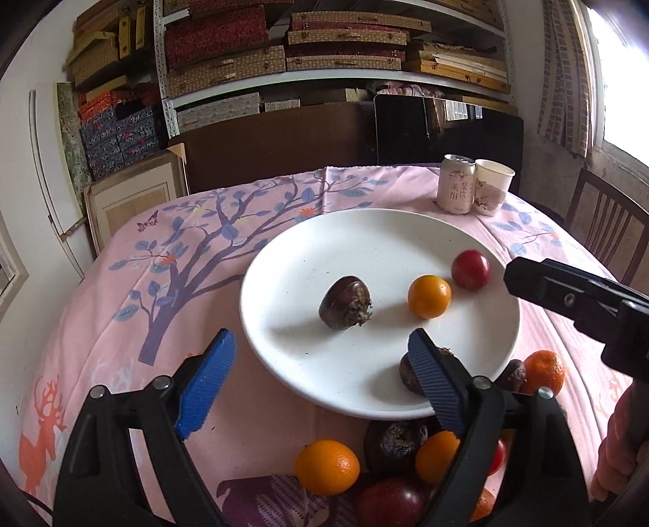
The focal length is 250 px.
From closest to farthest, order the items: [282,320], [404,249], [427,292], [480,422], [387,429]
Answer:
[480,422] → [387,429] → [427,292] → [282,320] → [404,249]

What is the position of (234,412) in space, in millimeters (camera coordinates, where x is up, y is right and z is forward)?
(-108, -64, 154)

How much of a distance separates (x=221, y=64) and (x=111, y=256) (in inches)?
35.69

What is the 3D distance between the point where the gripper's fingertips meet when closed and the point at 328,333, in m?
0.075

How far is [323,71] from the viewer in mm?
838

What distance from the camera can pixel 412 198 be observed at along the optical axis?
0.408 m

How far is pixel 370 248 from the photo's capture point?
0.950ft

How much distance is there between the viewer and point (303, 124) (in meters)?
0.945

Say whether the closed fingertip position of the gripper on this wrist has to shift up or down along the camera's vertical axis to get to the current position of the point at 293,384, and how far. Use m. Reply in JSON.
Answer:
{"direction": "down", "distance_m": 0.035}

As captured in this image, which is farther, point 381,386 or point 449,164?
point 449,164

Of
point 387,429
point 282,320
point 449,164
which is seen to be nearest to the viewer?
point 387,429

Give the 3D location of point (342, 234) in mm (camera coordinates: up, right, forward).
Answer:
(39, 25, 299)

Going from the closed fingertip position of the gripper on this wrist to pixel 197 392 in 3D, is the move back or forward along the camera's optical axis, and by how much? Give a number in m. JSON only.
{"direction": "back", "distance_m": 0.060}

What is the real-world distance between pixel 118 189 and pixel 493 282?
4.506ft

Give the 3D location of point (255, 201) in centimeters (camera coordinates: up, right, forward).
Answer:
(11.9, -12.0, 43.3)

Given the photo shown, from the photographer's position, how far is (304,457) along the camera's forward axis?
0.108 meters

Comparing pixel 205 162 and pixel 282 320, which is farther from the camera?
pixel 205 162

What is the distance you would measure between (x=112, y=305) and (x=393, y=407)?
33.7 cm

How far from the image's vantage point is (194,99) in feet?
2.631

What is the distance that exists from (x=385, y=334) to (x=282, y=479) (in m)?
0.139

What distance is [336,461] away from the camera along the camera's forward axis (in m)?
0.103

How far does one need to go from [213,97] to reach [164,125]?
0.279m

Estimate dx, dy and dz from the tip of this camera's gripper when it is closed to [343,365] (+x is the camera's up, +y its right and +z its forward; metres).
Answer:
(-0.039, 0.017, 0.045)

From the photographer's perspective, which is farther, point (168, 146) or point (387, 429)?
point (168, 146)

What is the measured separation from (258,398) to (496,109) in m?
1.605

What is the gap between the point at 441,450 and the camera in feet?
0.294

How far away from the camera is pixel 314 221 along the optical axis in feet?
0.969
